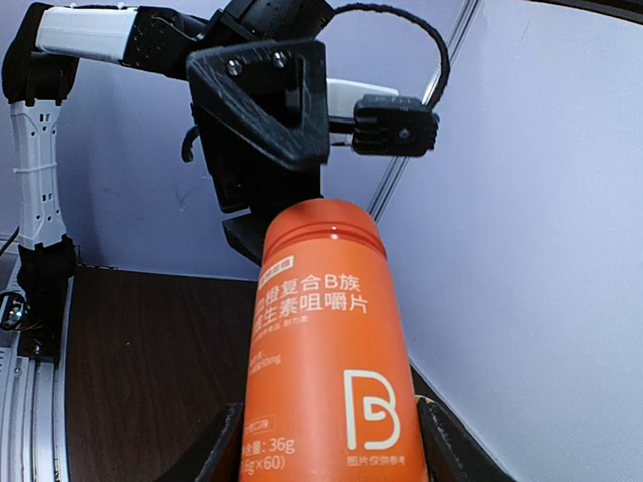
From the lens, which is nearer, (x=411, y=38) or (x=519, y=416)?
(x=519, y=416)

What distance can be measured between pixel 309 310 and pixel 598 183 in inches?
26.49

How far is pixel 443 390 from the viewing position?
0.71 meters

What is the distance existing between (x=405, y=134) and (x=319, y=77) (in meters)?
0.09

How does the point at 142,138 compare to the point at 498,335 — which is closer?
the point at 142,138

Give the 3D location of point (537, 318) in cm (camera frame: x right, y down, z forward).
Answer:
(41.4, 15.8, 57.2)

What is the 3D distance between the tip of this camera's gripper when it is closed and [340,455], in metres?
0.03

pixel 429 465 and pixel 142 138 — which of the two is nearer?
pixel 429 465

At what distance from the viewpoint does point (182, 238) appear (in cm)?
72.5

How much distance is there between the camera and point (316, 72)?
5.23 inches

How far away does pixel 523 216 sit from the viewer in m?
0.62

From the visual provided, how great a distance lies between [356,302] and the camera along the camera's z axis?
100 millimetres

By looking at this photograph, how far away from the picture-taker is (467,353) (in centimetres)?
68.0

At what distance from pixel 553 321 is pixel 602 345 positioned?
11.4 cm

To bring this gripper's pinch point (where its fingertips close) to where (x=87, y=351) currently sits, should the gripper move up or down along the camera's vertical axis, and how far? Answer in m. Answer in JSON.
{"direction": "down", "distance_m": 0.119}

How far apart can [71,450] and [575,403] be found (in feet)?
2.63

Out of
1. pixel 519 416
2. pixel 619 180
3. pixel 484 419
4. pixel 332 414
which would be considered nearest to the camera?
pixel 332 414

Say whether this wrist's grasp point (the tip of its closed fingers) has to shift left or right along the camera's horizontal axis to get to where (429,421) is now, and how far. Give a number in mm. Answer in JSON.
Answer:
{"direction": "right", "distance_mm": 25}

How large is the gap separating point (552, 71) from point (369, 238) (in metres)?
0.75

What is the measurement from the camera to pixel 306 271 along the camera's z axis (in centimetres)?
10.7

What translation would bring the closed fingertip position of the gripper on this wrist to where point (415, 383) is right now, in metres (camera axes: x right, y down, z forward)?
(0.197, 0.268, 0.607)

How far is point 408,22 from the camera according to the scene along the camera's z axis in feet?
2.29

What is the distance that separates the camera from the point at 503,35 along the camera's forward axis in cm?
67.2

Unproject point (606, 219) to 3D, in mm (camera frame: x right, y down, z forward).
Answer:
(519, -36, 485)

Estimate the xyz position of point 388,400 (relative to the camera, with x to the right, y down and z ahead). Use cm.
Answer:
(1.6, 4.1, 8.0)

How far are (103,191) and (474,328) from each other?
0.83 metres

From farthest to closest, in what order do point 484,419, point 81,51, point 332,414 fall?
point 484,419 → point 81,51 → point 332,414
